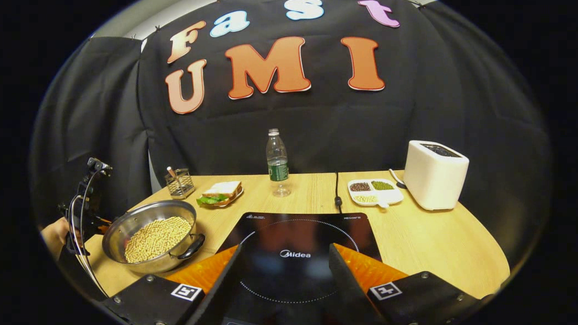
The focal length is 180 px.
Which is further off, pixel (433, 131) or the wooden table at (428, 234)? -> pixel (433, 131)
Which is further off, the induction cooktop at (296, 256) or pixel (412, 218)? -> pixel (412, 218)
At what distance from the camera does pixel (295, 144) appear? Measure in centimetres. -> about 74.4cm
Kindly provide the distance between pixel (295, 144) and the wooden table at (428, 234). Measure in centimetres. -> about 61.6cm
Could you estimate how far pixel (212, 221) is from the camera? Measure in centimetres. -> about 45.2cm
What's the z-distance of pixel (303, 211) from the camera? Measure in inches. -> about 18.3in
